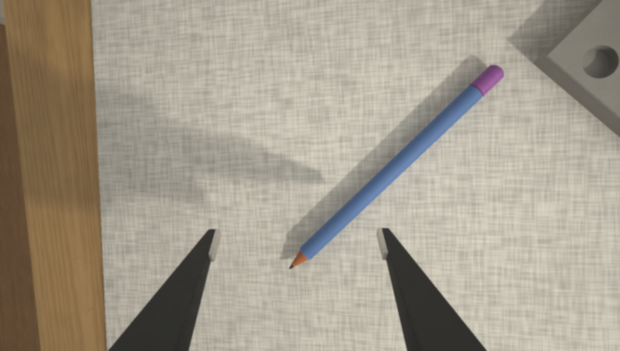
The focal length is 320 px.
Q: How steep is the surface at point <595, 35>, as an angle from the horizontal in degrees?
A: 0
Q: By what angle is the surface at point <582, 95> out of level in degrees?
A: 90
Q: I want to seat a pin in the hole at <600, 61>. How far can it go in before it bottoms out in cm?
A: 0.6
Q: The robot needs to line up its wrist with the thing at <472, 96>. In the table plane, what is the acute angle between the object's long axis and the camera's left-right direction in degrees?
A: 45
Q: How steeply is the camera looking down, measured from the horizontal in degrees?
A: 81
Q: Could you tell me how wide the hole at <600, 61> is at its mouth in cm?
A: 1.5
